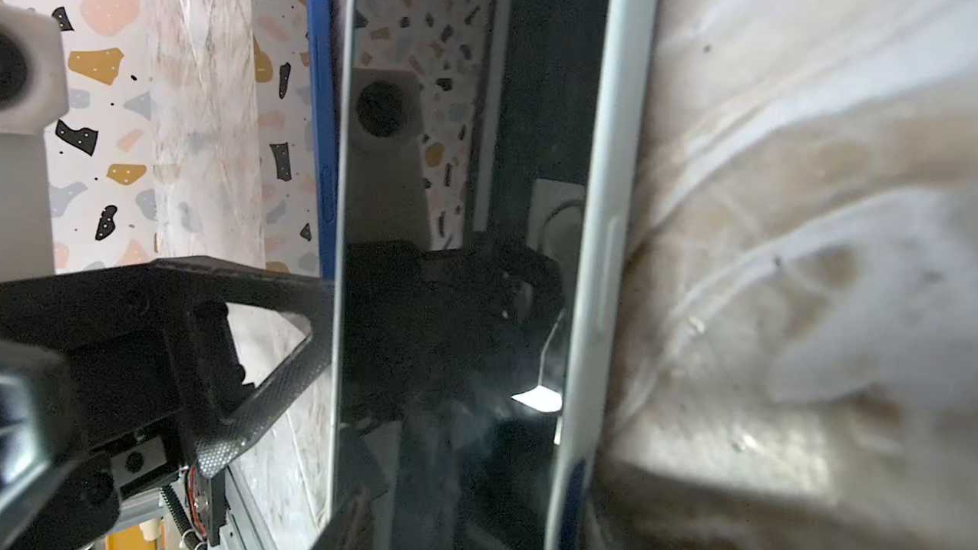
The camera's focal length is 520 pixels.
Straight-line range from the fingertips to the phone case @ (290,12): 162 millimetres.
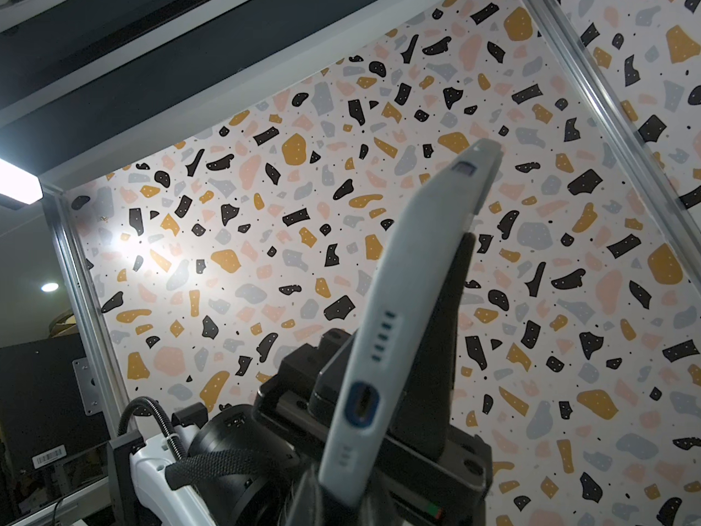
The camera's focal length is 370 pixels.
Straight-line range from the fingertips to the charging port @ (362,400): 39 millimetres.
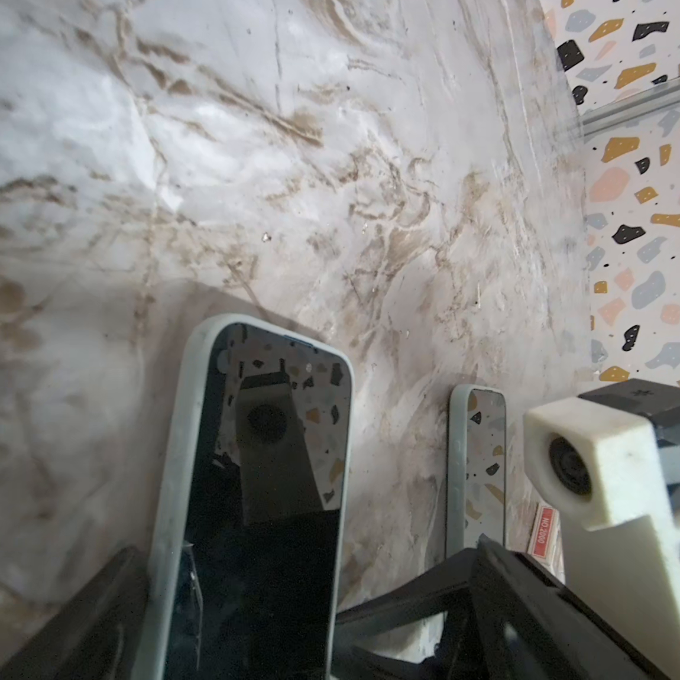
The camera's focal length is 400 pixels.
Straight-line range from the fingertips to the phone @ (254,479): 29 millimetres.
